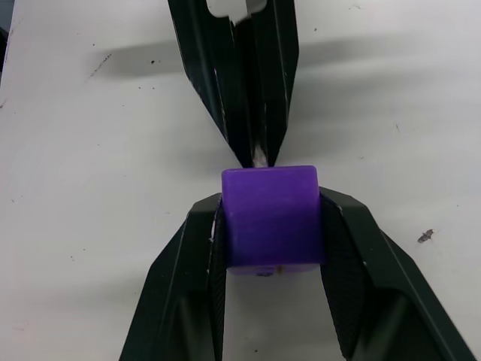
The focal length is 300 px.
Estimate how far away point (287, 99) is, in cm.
9.3
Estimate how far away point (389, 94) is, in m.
0.122
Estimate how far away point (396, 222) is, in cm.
10.5
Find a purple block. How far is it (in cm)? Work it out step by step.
Position in the image: (271, 204)
Edges: (269, 167), (275, 269)
Size in the image = sqrt((275 - 269)^2 + (269 - 167)^2) = 102 px
Actual size ≈ 2.8 cm
Distance from the camera = focal length * actual size / size in the image = 300 * 2.8 / 102 = 8.2 cm
